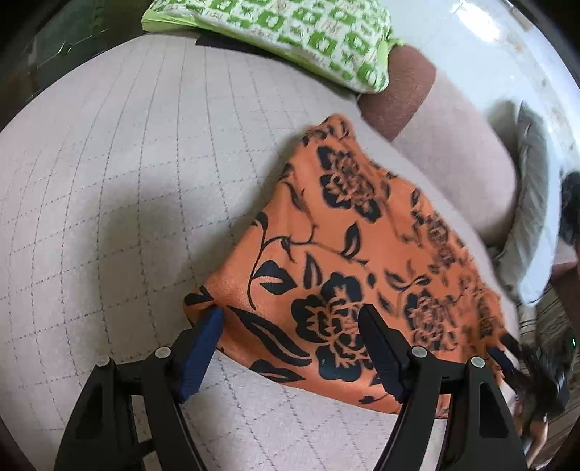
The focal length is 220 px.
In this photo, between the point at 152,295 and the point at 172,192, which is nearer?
the point at 152,295

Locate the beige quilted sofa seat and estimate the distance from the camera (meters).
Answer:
[108, 202], 0.133 meters

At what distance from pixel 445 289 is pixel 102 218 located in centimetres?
36.3

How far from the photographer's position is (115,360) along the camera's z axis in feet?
0.321

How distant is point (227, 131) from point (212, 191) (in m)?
0.084

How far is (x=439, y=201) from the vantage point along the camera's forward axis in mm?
383

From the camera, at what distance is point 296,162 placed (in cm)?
17.3

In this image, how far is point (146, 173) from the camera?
156 millimetres

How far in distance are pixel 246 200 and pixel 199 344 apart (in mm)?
131

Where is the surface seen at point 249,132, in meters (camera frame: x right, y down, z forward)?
(-0.044, -0.129, 0.220)

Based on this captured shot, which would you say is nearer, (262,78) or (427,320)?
(427,320)

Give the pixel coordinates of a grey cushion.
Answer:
(529,202)

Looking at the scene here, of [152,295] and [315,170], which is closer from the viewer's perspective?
[152,295]

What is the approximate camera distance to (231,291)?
4.40 inches

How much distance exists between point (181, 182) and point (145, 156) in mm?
50

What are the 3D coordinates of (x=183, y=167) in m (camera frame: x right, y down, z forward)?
(-0.093, -0.073, 0.173)

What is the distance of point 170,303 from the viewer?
13.0 cm

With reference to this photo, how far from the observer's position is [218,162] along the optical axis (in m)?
0.189

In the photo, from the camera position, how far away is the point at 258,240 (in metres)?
0.130
